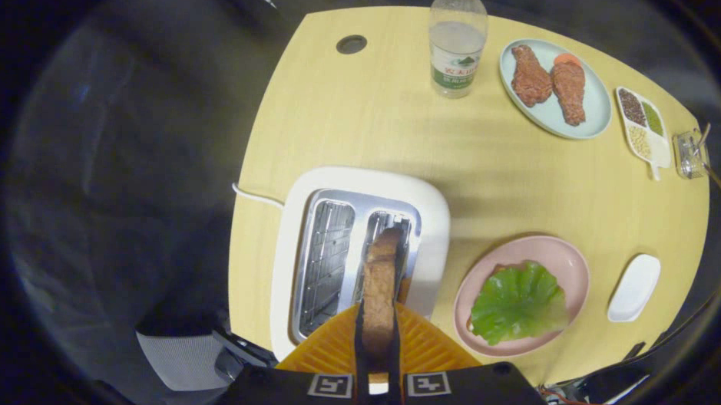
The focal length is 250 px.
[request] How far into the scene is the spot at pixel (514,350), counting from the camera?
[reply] 25.9 cm
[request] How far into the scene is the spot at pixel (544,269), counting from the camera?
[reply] 25.3 cm
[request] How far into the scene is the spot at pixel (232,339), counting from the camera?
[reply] 60.3 cm
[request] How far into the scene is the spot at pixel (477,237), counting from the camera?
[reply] 31.0 cm
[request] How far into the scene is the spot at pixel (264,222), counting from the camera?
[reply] 40.5 cm
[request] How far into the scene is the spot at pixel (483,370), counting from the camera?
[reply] 5.7 cm
